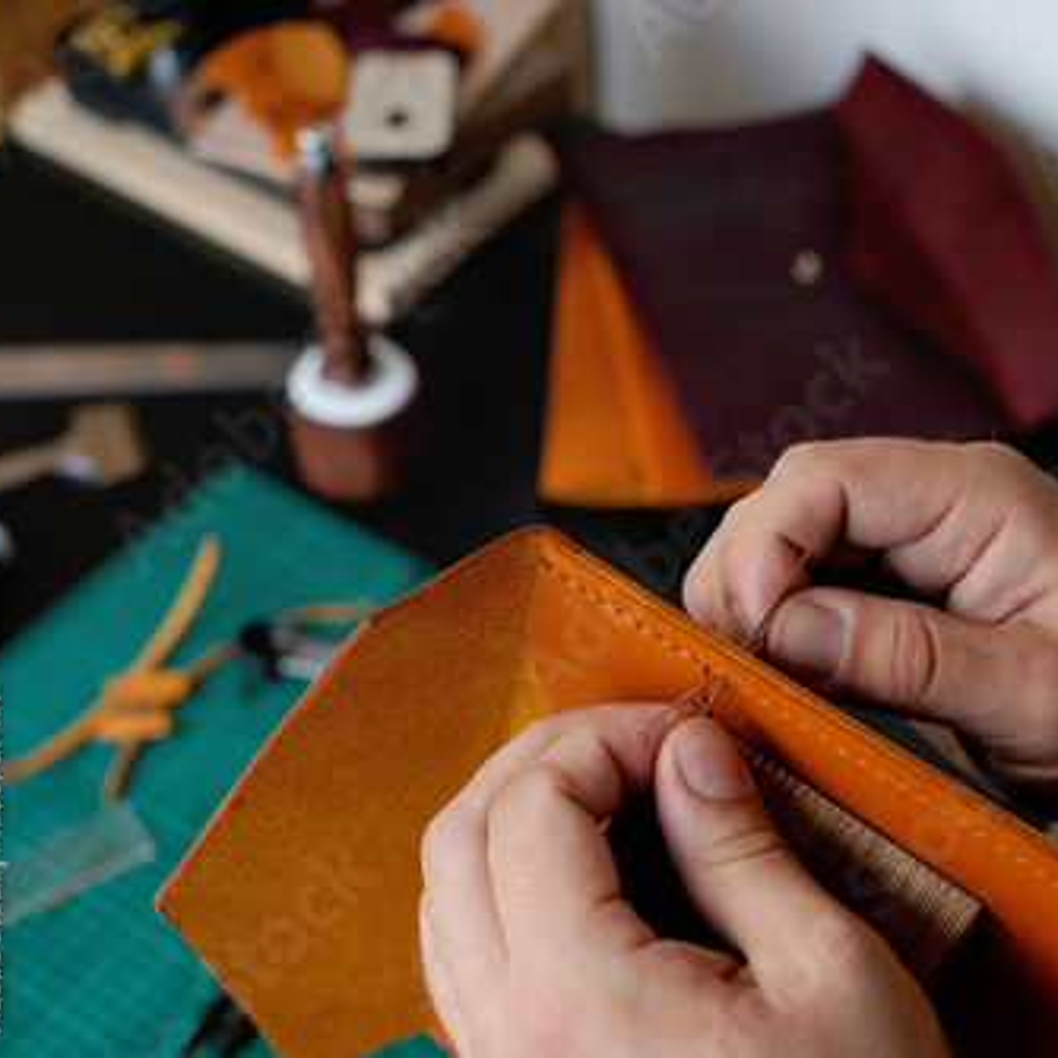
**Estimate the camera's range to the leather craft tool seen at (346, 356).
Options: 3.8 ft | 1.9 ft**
3.8 ft

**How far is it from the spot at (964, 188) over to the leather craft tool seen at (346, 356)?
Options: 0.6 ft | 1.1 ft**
1.1 ft

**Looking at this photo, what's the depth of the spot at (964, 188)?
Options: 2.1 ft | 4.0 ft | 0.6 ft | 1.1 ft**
4.0 ft

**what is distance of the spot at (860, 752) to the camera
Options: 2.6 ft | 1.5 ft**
2.6 ft

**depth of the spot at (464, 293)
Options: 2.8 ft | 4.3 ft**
4.3 ft

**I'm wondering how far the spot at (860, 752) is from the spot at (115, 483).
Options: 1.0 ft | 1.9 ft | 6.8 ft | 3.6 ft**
1.9 ft

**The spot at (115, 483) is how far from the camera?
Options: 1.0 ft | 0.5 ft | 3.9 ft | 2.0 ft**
3.9 ft

